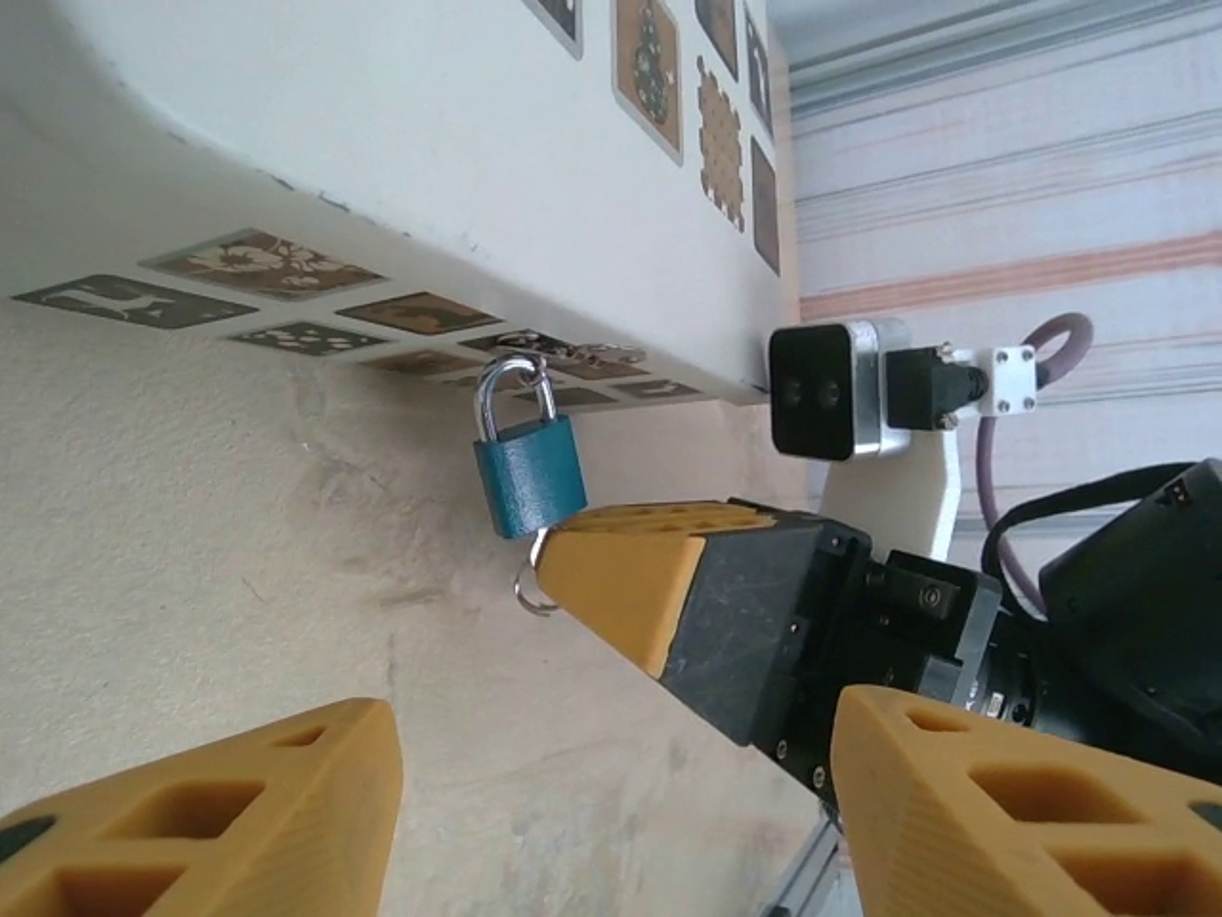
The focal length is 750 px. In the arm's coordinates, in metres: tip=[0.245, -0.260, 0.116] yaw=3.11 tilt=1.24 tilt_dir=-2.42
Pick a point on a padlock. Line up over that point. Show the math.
Padlock: pixel (527, 463)
Where the gripper would land: (110, 702)
Error right in the image: about 0.052 m
Error up in the image: about 0.052 m
Image right, in the arm's axes = (cos(yaw), sin(yaw)) = (cos(3.11), sin(3.11)) = (-1.000, 0.032)
Image up, in the arm's axes = (-sin(yaw), cos(yaw)) = (-0.032, -1.000)
Move = error right * image right + error up * image up = 0.052 * (-1.000, 0.032) + 0.052 * (-0.032, -1.000) = (-0.054, -0.050) m
New position = tip + move = (0.245, -0.260) + (-0.054, -0.050) = (0.191, -0.310) m
Length of the move = sqrt((-0.054)^2 + (-0.050)^2) = 0.074 m
Lined up already (within 0.02 m)? 0.074 >= 0.02, so no
